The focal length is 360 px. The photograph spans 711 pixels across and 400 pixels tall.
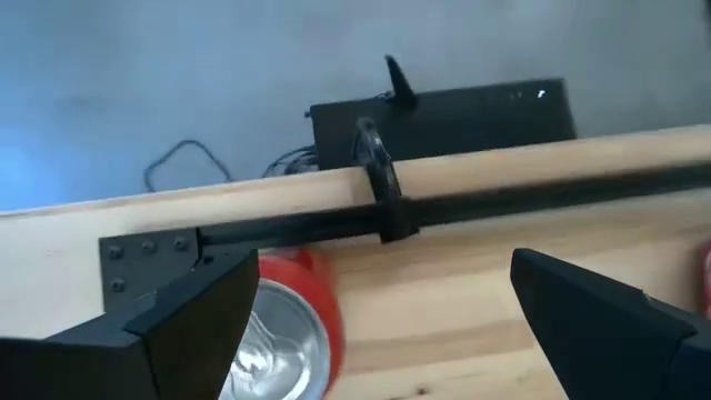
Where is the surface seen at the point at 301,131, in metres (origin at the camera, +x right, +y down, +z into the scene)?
(-0.147, -0.187, 0.942)

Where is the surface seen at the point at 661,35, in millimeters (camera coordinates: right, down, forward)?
(853, -472, 1001)

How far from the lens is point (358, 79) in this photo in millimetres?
964

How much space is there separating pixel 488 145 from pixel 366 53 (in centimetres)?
50.2

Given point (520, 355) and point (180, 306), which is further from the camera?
point (520, 355)

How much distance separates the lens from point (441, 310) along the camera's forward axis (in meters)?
0.250

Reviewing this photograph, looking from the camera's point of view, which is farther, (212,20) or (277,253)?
(212,20)

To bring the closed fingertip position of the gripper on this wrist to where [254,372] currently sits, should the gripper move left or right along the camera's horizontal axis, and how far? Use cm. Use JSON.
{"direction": "left", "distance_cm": 4.6}

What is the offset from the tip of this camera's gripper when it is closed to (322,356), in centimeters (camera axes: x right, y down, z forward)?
(-2.3, 3.6, 1.9)

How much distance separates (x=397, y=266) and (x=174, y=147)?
0.862 meters

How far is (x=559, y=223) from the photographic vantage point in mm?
258

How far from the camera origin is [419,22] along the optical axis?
98.6cm

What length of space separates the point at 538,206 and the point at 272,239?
0.180 metres

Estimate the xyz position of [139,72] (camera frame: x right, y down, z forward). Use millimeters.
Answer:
(-575, -343, 938)

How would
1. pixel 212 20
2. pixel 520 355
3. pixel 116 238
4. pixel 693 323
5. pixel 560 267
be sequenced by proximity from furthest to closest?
pixel 212 20
pixel 520 355
pixel 116 238
pixel 560 267
pixel 693 323

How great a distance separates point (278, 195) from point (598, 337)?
0.208 metres

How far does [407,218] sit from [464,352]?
0.349 ft

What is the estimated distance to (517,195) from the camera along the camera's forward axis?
0.243 metres

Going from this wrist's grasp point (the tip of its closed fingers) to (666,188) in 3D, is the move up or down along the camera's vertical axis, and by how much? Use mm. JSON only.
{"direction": "up", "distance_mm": 30}

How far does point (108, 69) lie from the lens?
3.064 ft

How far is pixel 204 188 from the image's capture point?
0.247 m

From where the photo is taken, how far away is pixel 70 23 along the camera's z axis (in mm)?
940

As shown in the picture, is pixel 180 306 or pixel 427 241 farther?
pixel 427 241

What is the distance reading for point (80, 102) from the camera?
3.027ft

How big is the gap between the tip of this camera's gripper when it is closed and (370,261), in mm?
142

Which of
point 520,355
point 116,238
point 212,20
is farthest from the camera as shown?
point 212,20
